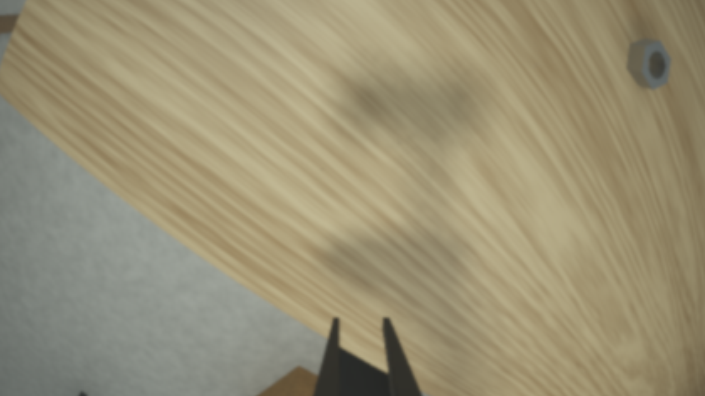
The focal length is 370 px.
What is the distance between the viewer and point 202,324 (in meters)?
1.436

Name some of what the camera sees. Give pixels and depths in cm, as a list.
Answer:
- nut (655, 64): 19.3 cm

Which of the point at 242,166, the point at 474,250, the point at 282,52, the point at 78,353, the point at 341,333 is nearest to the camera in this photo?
the point at 282,52

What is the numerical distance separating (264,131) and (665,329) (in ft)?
1.703

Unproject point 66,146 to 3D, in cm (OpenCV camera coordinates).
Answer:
(-19.9, -4.0, 19.9)

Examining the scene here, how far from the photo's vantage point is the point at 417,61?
0.198 metres

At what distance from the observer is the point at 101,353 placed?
150.9cm

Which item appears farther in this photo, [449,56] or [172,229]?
[172,229]

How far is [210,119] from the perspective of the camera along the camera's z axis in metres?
0.204

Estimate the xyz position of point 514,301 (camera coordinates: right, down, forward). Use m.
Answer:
(0.137, 0.084, 0.278)

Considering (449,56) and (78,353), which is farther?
(78,353)

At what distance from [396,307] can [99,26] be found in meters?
0.289

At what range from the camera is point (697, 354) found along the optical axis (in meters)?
0.383

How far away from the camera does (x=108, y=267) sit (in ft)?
4.232

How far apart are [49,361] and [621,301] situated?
2.658 meters

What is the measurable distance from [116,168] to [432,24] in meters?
0.219

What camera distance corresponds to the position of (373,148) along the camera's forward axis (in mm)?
219

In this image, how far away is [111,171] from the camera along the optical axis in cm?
21.1
